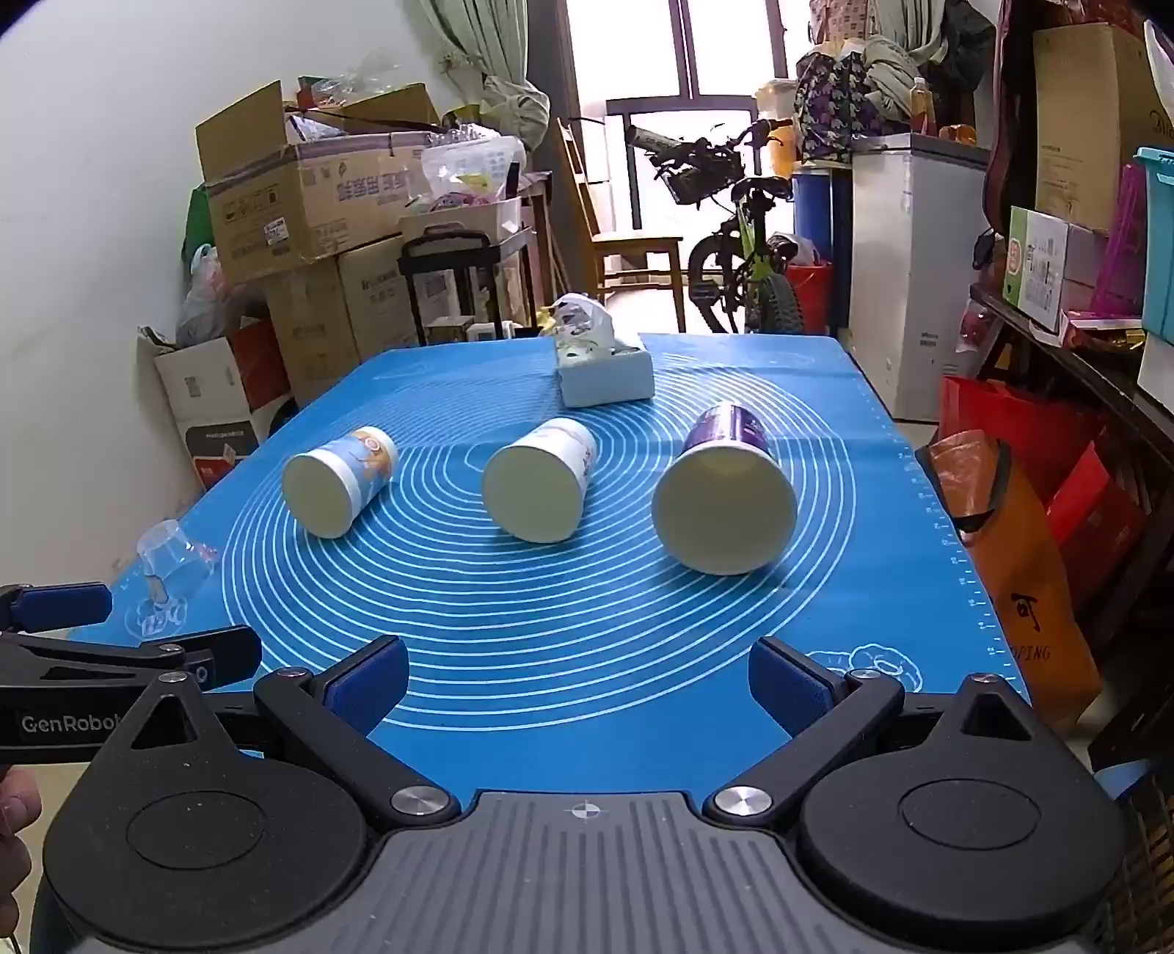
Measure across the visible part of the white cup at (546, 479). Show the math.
Actual size ≈ 6.3 cm
Edges: (487, 464), (585, 489)
Apparent size = sqrt((585 - 487)^2 + (489 - 464)^2) = 101 px
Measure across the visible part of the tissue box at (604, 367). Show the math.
Actual size ≈ 8.8 cm
Edges: (558, 373), (651, 362)
Apparent size = sqrt((651 - 558)^2 + (373 - 362)^2) = 94 px
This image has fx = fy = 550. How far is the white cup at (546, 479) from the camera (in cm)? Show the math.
Distance from the camera = focal length * actual size / apparent size = 550 * 6.3 / 101 = 34.3 cm
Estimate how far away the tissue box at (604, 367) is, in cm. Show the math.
Distance from the camera = focal length * actual size / apparent size = 550 * 8.8 / 94 = 51.5 cm
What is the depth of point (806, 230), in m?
1.895
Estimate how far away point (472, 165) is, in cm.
86.5
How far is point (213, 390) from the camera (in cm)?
101.4
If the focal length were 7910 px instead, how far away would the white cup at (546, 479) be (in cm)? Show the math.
Distance from the camera = focal length * actual size / apparent size = 7910 * 6.3 / 101 = 493.4 cm
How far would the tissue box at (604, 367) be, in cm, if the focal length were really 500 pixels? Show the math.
Distance from the camera = focal length * actual size / apparent size = 500 * 8.8 / 94 = 46.8 cm
